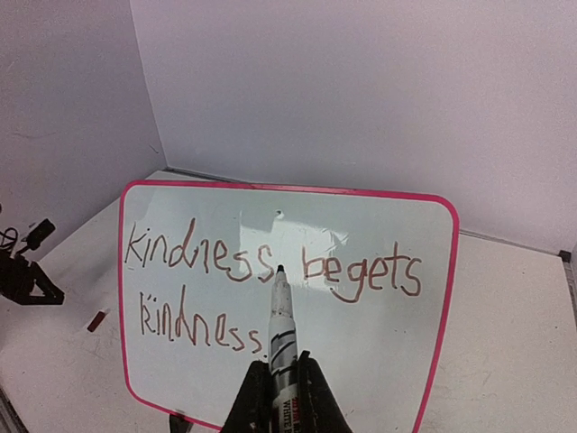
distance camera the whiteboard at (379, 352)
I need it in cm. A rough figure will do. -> I'd estimate 26 centimetres.
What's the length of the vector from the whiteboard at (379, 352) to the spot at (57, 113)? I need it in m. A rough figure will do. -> Straight line: 0.81 metres.
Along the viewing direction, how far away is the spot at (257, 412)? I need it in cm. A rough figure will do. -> That's 6 centimetres.
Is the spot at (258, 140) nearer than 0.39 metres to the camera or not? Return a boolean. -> False
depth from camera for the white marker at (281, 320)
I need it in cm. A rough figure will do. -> It's roughly 10 centimetres from the lens.
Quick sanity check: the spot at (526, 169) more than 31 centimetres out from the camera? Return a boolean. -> True
